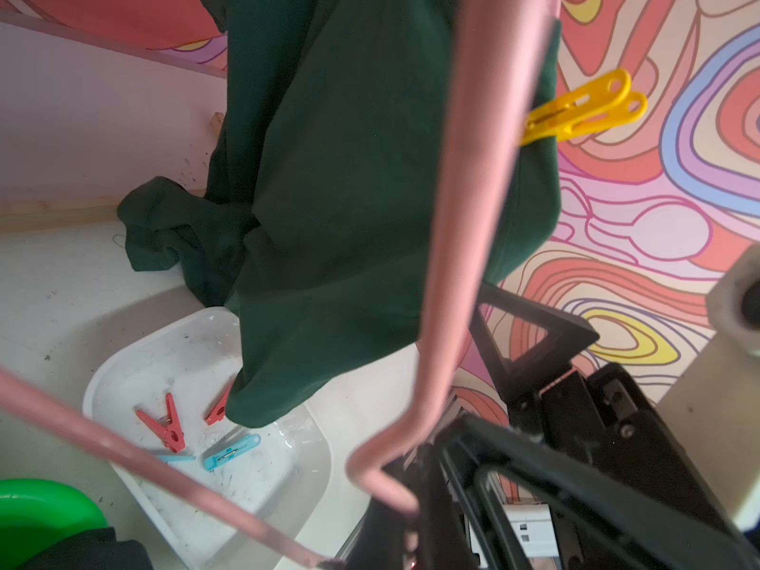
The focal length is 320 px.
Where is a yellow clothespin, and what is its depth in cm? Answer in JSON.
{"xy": [594, 109], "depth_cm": 13.7}
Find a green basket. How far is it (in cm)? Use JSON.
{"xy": [33, 525], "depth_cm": 20.6}
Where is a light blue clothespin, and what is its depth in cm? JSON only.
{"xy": [249, 442], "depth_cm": 37.0}
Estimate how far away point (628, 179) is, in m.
0.489
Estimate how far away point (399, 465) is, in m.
0.082
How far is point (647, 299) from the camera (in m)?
0.514
